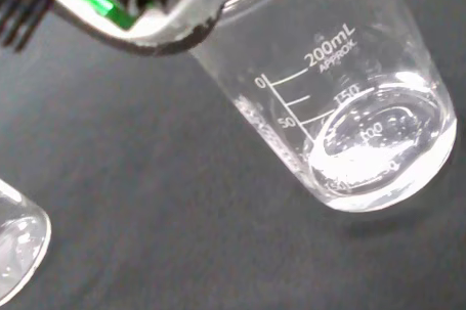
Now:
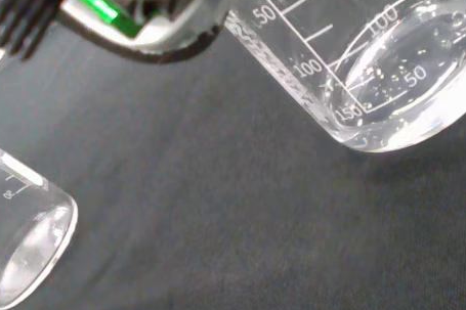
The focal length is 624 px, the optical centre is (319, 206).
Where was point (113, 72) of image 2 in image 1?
[62, 79]
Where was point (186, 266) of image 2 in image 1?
[182, 289]
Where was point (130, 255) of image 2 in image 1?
[119, 272]
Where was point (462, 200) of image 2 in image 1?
[419, 260]
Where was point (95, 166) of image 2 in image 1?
[60, 178]
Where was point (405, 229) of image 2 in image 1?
[376, 278]
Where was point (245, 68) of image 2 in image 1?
[216, 108]
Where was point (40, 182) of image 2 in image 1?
[14, 196]
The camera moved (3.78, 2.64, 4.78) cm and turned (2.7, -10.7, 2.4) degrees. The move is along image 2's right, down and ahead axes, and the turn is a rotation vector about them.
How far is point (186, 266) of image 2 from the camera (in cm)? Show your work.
Match in image 1: (182, 289)
Lens distortion: small
With the camera's turn undone = (182, 289) rotated by (-2.7, 10.7, -2.4) degrees = (304, 320)
Disparity in x = 304 − 186 = 118 px
Pixels from centre = 304 − 319 = -15 px
Depth = (focal length × move right − pixels from centre × move ahead) / disparity = (624 × 3.78 − (-15) × 4.78) / 118 = (2358.72 − (-71.7)) / 118 = 2430.42 / 118 = 20.6 cm
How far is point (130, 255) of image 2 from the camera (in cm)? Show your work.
Match in image 1: (119, 272)
Lens distortion: small
With the camera's turn undone = (119, 272) rotated by (-2.7, 10.7, -2.4) degrees = (244, 304)
Disparity in x = 244 − 130 = 114 px
Pixels from centre = 244 − 319 = -75 px
Depth = (focal length × move right − pixels from centre × move ahead) / disparity = (624 × 3.78 − (-75) × 4.78) / 114 = (2358.72 − (-358.5)) / 114 = 2717.22 / 114 = 23.8 cm
